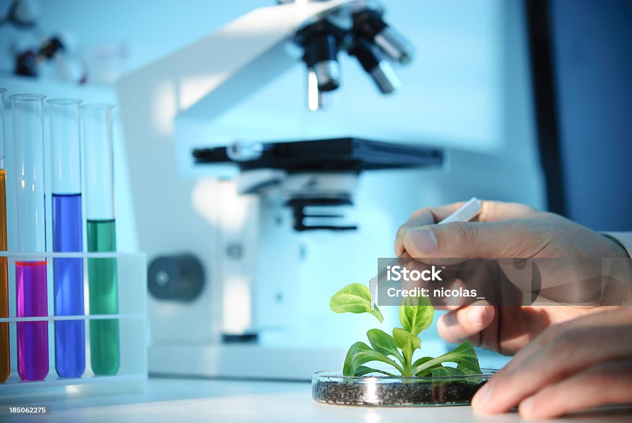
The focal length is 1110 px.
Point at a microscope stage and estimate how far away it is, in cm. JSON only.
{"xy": [329, 156], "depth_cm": 74.4}
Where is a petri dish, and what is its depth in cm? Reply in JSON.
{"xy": [396, 389], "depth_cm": 53.6}
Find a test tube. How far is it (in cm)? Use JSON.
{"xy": [29, 235], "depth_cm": 62.8}
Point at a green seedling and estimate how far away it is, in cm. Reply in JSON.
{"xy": [399, 340], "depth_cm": 54.8}
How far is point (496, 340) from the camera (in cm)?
68.4
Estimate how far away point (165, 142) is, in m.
0.833
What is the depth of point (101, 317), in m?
0.635
